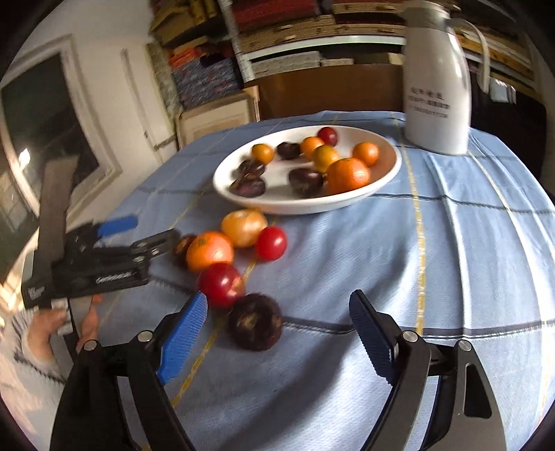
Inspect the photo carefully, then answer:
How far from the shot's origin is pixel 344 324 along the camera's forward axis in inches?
5.48

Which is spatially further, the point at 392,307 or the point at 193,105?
the point at 193,105

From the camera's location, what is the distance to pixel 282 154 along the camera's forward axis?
32.4 centimetres

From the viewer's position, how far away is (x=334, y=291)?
0.161 metres

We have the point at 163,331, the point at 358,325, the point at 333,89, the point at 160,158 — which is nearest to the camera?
the point at 163,331

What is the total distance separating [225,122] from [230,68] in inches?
15.52

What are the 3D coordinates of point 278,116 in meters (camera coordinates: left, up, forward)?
(0.003, 0.687, 1.090)

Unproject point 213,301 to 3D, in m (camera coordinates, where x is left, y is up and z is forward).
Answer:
(0.050, -0.050, 0.153)

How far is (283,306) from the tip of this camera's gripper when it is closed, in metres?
0.038

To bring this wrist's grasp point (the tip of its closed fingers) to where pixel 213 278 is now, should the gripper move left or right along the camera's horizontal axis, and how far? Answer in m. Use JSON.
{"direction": "left", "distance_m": 0.050}

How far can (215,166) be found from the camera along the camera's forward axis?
1.352 feet

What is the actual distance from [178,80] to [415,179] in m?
1.685

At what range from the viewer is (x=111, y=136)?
0.896m

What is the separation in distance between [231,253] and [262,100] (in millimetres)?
1179

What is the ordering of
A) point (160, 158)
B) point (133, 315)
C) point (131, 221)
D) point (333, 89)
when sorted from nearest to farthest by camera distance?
point (133, 315)
point (131, 221)
point (333, 89)
point (160, 158)

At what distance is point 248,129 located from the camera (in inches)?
22.36

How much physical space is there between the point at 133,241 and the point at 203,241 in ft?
0.650

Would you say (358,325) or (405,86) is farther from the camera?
(405,86)

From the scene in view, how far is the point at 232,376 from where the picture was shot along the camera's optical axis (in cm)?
12.6

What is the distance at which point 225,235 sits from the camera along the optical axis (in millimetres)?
200

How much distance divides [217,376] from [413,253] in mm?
191

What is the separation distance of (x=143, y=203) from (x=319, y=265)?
39.0 centimetres

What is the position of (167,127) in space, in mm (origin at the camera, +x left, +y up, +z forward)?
(813, 791, 1250)

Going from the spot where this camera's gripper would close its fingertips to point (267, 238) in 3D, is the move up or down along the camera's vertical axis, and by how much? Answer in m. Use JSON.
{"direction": "up", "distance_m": 0.034}

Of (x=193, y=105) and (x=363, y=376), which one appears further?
(x=193, y=105)

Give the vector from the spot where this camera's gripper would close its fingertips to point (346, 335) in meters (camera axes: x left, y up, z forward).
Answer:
(-0.046, -0.033, 0.003)

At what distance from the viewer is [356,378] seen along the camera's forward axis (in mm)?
107
